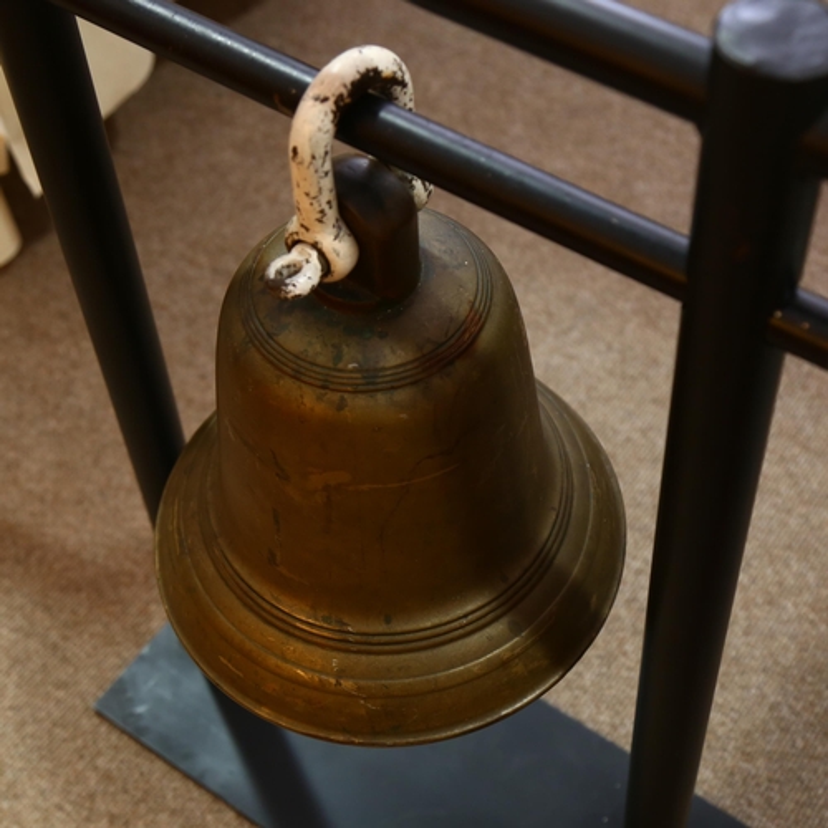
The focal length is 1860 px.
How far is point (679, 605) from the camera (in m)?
1.099
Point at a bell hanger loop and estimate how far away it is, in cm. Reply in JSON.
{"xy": [313, 169], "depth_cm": 93.4}
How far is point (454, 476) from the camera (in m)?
1.037
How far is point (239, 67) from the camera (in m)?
1.018
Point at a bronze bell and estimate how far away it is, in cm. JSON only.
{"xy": [385, 495], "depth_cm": 102.7}
